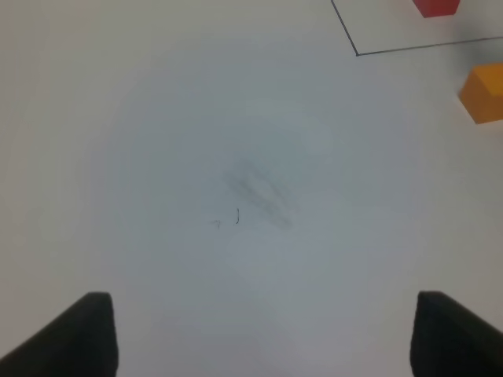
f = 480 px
Estimate how far the orange cube sits to the left or right of the gripper tips.
Options: 21cm to the right | 21cm to the left
21cm to the right
How far does the hand have to reach forward to get level with the orange cube?
Options: 34cm | 22cm
34cm
